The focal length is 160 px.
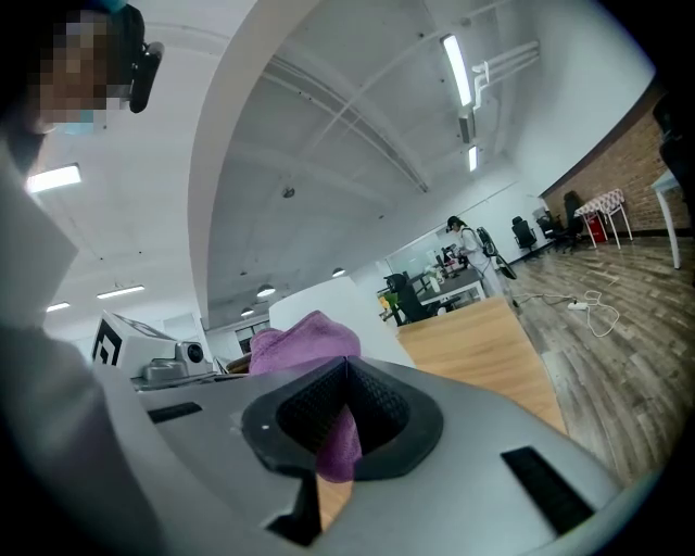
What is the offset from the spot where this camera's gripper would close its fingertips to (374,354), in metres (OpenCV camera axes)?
(0.039, 0.039, 0.075)

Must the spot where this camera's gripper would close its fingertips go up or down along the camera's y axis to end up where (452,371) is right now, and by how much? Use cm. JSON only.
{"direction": "down", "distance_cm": 24.7}

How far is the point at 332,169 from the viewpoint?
311.3cm

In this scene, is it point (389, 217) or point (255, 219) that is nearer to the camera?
point (255, 219)

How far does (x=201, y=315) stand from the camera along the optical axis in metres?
3.64

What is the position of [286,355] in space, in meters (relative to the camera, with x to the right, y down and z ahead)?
(-0.044, 0.058, 0.110)

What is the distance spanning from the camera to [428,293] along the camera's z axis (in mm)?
2156

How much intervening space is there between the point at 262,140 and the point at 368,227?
17.459 feet

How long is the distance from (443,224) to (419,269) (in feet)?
6.60

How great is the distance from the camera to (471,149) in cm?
253.0

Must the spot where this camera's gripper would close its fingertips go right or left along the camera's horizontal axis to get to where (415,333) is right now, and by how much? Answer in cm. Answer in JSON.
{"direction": "right", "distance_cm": 42.6}

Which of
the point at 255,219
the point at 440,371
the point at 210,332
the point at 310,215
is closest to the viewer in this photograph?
the point at 440,371

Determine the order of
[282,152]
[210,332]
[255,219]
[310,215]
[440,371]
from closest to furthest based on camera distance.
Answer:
[440,371] < [282,152] < [255,219] < [310,215] < [210,332]

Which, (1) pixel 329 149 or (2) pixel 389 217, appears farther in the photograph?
(2) pixel 389 217

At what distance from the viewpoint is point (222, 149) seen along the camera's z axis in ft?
2.35

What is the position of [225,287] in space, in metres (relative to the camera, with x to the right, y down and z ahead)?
(-4.542, 0.387, 5.327)

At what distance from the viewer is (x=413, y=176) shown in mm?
4127

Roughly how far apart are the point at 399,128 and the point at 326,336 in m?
3.81

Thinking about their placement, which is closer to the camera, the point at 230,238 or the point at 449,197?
the point at 230,238

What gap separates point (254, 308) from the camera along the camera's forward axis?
6500 mm

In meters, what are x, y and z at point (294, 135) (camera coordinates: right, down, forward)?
(-0.813, -2.233, 2.039)

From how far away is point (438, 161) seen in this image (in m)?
3.71

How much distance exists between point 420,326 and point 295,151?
314.2cm

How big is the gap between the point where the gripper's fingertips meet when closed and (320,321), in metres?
0.04

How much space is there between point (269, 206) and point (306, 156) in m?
1.44

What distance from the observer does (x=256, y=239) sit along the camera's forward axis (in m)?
4.28

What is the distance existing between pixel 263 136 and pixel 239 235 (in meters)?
2.66
